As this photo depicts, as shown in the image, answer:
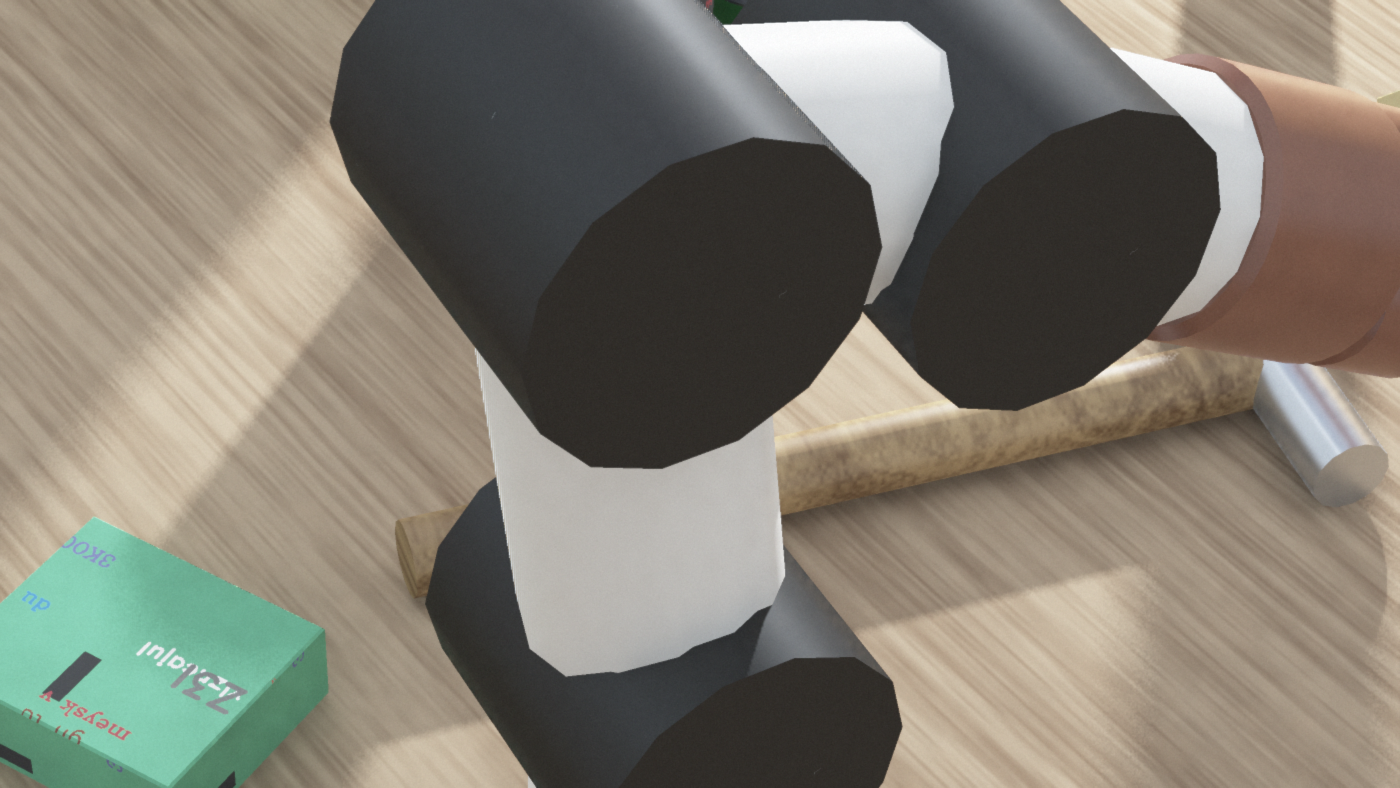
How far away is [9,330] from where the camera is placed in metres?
1.12

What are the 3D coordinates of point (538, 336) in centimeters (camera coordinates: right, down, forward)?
(-3.2, -1.2, 67.2)

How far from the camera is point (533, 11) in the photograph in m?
0.70

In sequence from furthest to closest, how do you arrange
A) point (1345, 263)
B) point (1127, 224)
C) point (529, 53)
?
point (1345, 263)
point (1127, 224)
point (529, 53)

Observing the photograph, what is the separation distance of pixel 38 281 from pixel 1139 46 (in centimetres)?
41.9

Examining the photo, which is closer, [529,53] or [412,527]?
[529,53]

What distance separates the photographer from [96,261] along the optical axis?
1.15 metres

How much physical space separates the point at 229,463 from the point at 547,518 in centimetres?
33.7

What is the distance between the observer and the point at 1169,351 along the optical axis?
1096mm

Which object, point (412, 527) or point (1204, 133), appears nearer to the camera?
point (1204, 133)

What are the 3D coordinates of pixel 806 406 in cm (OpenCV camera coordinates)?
(3.5, 0.4, 110.5)

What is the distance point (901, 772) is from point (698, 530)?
0.820ft

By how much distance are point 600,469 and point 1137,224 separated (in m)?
0.14

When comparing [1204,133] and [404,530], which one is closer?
[1204,133]

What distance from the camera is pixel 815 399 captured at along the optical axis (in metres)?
1.11

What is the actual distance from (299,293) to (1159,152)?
0.45 meters

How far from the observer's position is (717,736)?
2.587 feet

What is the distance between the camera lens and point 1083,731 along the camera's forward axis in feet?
3.29

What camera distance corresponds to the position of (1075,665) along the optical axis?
40.28 inches

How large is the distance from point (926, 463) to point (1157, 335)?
0.754 feet

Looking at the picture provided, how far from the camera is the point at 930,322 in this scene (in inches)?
29.78

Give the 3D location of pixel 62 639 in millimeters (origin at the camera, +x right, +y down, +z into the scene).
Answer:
(-186, 72, 977)

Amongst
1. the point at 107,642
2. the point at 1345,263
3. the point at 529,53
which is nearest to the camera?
the point at 529,53
